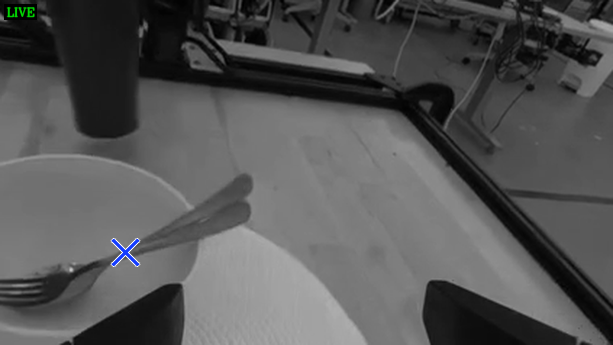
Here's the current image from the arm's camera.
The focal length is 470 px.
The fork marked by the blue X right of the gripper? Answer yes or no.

No

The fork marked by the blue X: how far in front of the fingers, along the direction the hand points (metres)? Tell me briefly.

0.162 m ahead.

